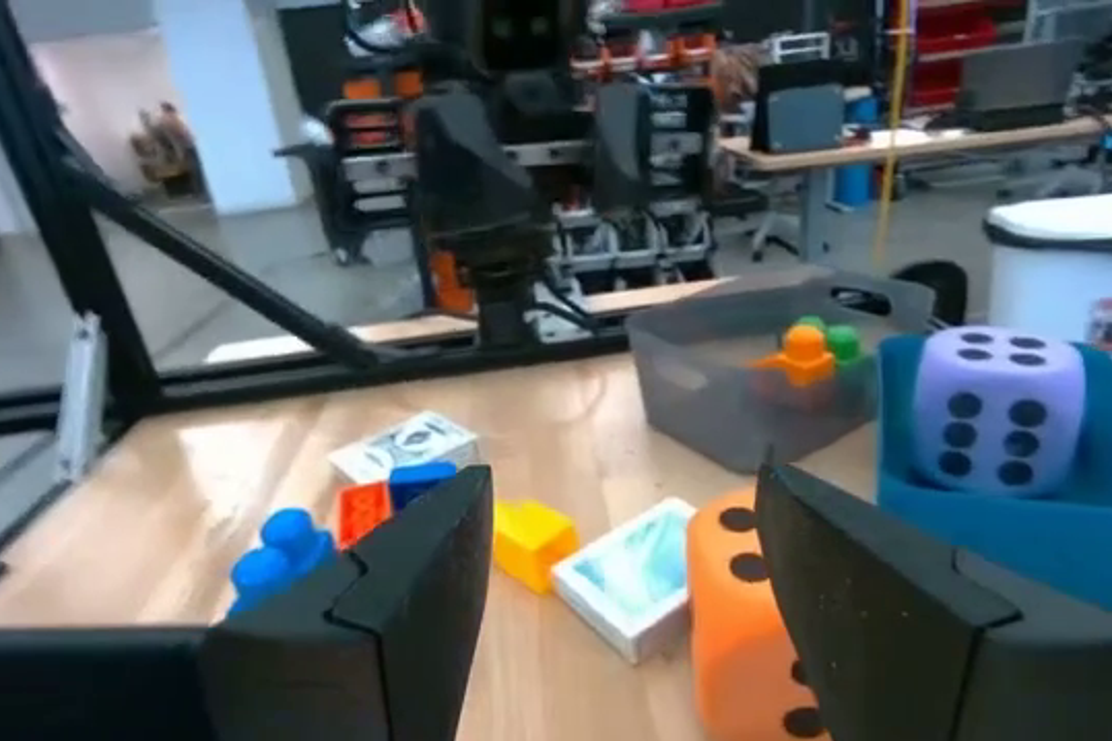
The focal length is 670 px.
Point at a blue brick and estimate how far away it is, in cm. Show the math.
Location: (411, 475)
Opposite edges: (390, 494), (439, 463)
Size in pixels = sqrt((439 - 390)^2 + (494 - 463)^2) = 58 px
True size ≈ 3.6 cm
Depth = focal length * true size / size in pixels = 670 * 3.6 / 58 = 41.6 cm
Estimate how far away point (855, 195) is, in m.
3.88
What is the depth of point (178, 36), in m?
4.54
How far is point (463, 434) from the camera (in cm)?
49.8
